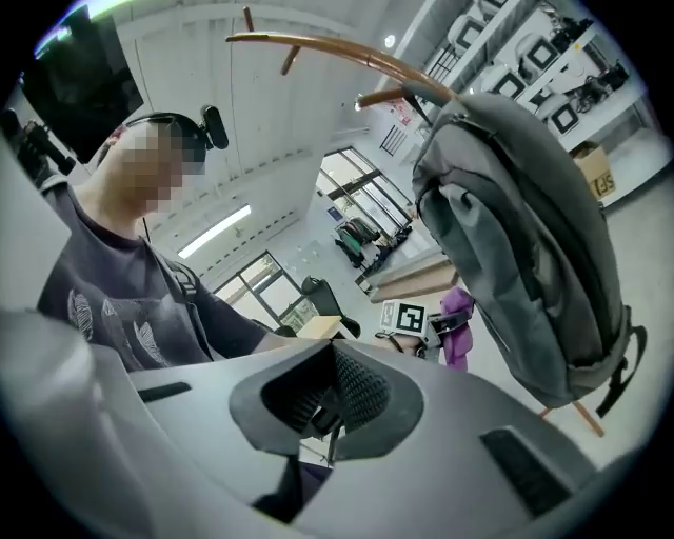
Next: point (463, 321) or point (258, 181), which is closer to the camera?

Point (463, 321), it seems.

distance from camera to point (333, 170) (meters)?

Roughly 5.17m from the viewpoint.

Is point (395, 180) or is point (195, 263) the farther one from the camera?

It would be point (395, 180).

Give me the direct distance from point (317, 211) to point (258, 181). Use meters.

Close to 2.60m.

what depth is point (317, 211) at
Use meters.

Looks like 4.62m.

How far away from the viewer does point (300, 233) sit (meters)?

Point (300, 233) sits about 4.34m away.

